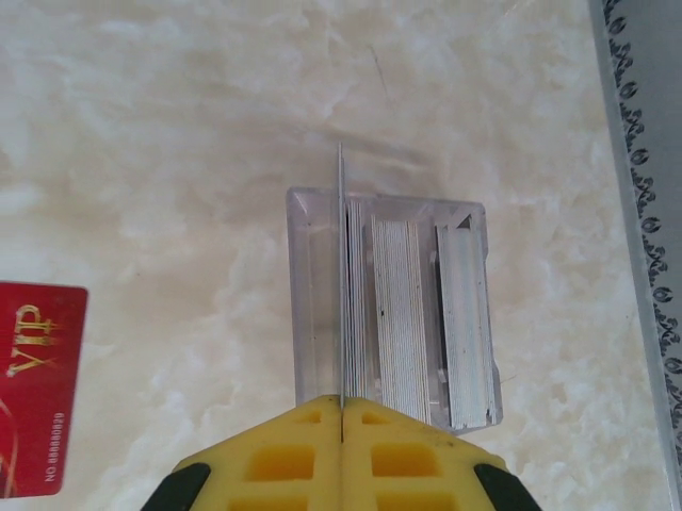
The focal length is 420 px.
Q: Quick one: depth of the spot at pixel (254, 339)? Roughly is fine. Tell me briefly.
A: It's about 20 centimeters away.
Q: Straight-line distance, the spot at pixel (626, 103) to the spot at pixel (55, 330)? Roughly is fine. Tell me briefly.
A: Around 45 centimeters, point to point.
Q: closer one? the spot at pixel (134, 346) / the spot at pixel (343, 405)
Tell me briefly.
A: The nearer one is the spot at pixel (343, 405).
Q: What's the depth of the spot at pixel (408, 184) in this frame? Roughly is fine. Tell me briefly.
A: Around 24 centimeters.
